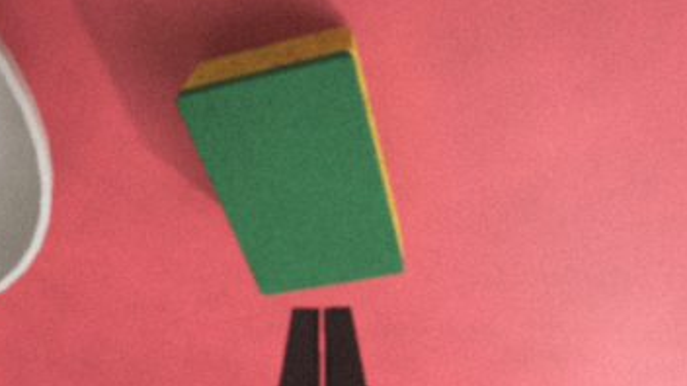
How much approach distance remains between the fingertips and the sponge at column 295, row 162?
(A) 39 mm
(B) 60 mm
B
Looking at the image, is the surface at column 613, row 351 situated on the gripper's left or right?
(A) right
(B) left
A
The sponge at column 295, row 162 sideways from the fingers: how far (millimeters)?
left: 9 mm
